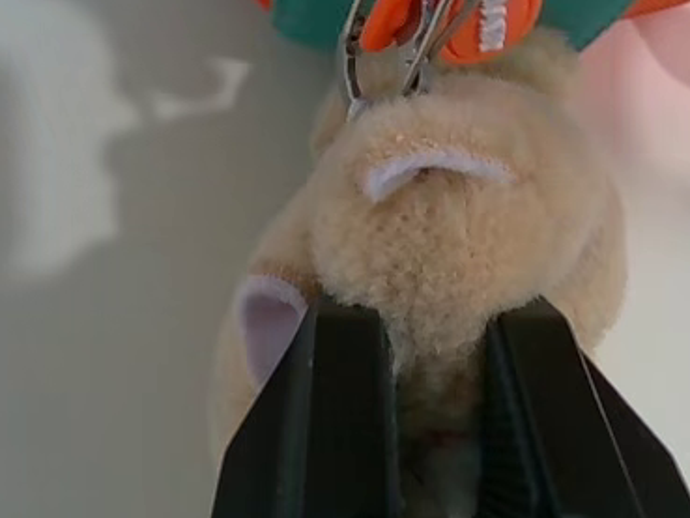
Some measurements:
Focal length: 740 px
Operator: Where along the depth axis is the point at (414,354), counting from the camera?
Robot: 0.079m
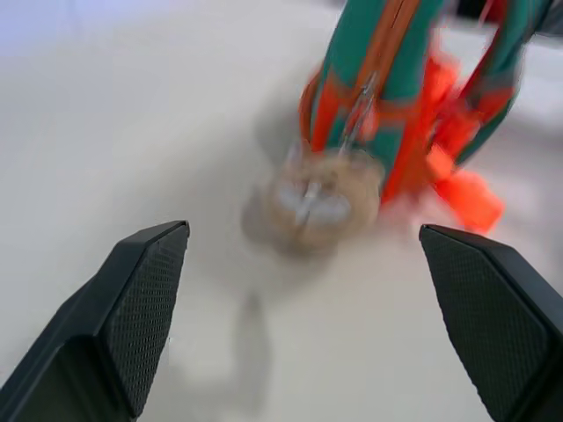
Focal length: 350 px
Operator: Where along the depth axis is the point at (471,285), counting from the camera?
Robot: 0.078m
